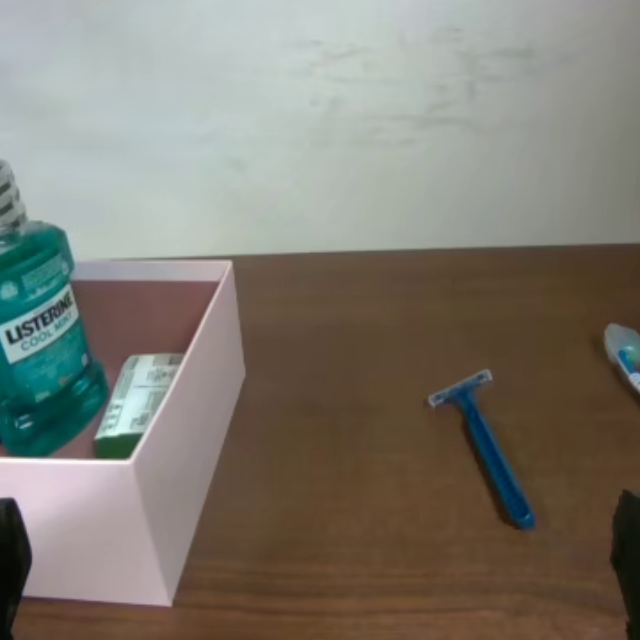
> What distance along the pointing axis separates the jaws from the teal mouthwash bottle seen at (8, 274) in inches?
8.5 inches along the approach axis.
> Must the end effector translate rightward to align with the teal mouthwash bottle seen at (8, 274)?
no
